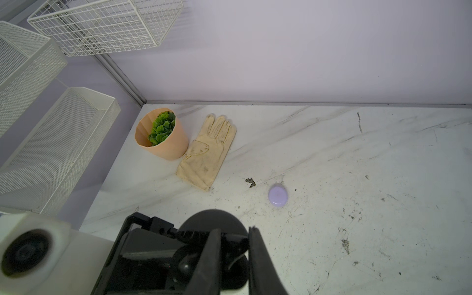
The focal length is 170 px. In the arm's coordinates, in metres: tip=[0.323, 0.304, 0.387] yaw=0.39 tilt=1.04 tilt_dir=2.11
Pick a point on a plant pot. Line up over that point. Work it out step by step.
Plant pot: at (163, 142)
Spot straight below the gripper: (231, 237)
Offset right in the picture ≈ -0.254 m
Offset up in the picture ≈ 0.235 m
Picture right, in the arm's axes = (cos(yaw), sin(yaw)) = (cos(0.39), sin(0.39)) = (0.925, 0.380)
Picture up, in the arm's axes = (-sin(yaw), cos(yaw)) = (-0.380, 0.925)
Move = offset right × picture right + offset up × picture up = -0.254 × (0.925, 0.380) + 0.235 × (-0.380, 0.925) = (-0.324, 0.121) m
Goal = tip + move = (0.323, 0.304) + (-0.324, 0.121) = (-0.001, 0.425) m
Length of the move = √((-0.324)² + 0.121²) = 0.346 m
Lined up before moving (within 0.02 m)? 0.346 ≥ 0.02, so no
